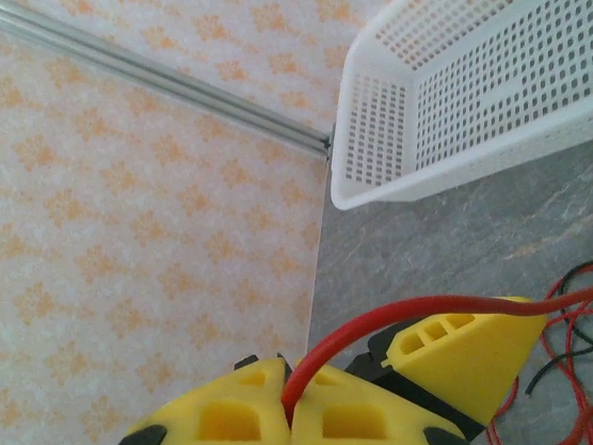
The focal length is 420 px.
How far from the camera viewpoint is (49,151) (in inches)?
24.47

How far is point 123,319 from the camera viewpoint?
0.626 meters

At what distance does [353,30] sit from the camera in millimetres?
582

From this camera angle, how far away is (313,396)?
73mm

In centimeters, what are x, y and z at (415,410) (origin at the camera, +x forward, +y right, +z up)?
(6.9, 2.0, -3.1)

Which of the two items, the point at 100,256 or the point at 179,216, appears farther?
the point at 179,216

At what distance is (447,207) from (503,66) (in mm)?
169

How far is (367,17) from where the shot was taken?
0.558 metres

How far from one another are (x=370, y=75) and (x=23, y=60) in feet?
1.716

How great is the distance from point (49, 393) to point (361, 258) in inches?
18.57

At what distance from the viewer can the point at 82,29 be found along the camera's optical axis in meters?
0.647

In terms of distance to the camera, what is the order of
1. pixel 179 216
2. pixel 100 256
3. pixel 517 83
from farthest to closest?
pixel 179 216, pixel 100 256, pixel 517 83

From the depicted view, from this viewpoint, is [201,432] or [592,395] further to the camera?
[592,395]

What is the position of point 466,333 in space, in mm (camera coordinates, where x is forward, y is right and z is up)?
(166, 68, -44)

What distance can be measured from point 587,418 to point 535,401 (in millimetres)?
41

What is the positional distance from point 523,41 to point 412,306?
484mm

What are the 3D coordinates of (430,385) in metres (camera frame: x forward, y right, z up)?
(0.174, 0.056, -0.068)

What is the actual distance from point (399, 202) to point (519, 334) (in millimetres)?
417

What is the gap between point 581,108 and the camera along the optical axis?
27.4 cm

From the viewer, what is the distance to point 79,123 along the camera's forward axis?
651 millimetres

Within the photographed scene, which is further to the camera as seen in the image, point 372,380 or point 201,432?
point 372,380

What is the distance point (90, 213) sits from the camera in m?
0.633

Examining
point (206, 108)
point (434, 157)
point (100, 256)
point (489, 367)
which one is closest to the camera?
point (489, 367)
